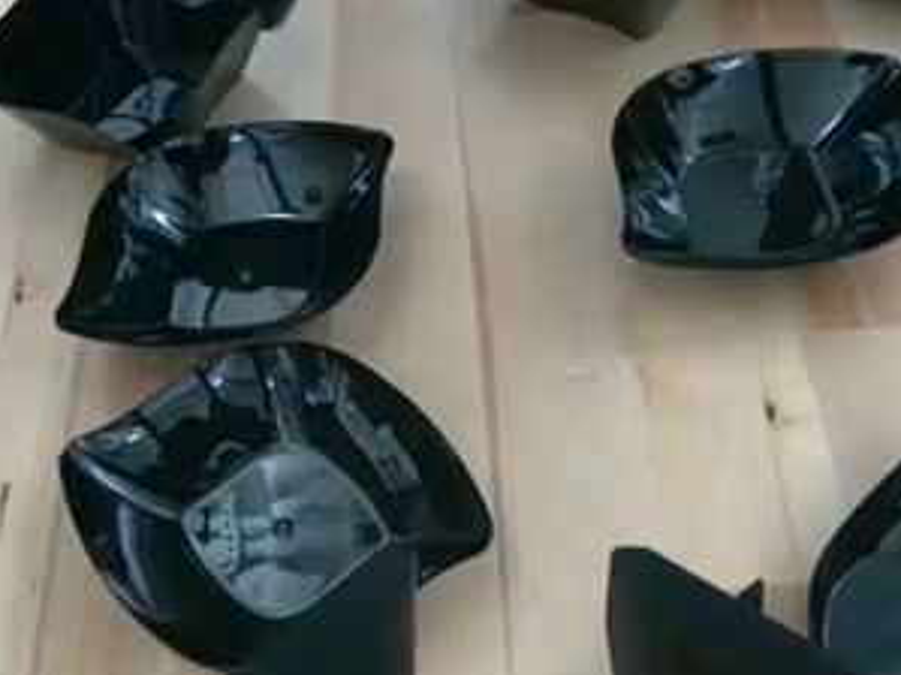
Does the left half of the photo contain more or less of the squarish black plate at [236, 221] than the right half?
more
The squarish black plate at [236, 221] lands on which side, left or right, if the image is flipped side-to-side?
right
